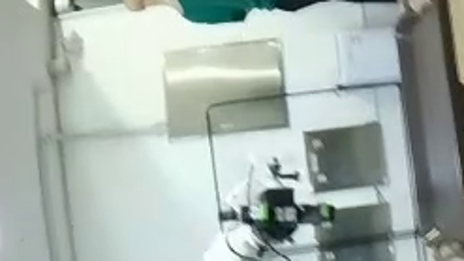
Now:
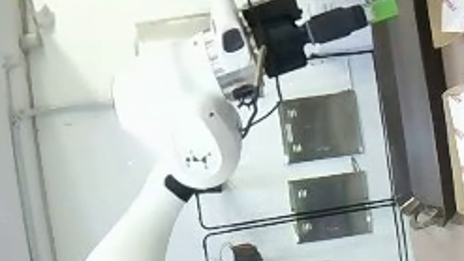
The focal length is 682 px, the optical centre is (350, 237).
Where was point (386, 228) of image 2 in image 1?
[408, 259]
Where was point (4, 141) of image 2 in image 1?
[30, 164]
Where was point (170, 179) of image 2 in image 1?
moved
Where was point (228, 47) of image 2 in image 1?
moved
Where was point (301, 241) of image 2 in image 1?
out of view
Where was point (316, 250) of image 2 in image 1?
out of view
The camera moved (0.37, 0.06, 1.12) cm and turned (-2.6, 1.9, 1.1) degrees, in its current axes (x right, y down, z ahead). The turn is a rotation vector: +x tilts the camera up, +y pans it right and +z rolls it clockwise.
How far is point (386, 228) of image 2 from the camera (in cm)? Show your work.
Same point in image 1: (408, 259)
Lens distortion: small
With the camera's turn undone = (408, 259) rotated by (2.6, -1.9, -1.1) degrees = (385, 227)
Parallax in x = 385 − 386 = -1 px, too small to triangulate
Depth by eye ≈ 441.9 cm
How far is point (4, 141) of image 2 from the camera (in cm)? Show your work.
Same point in image 1: (30, 164)
Lens distortion: too large to triangulate
Depth by eye ≈ 379.4 cm
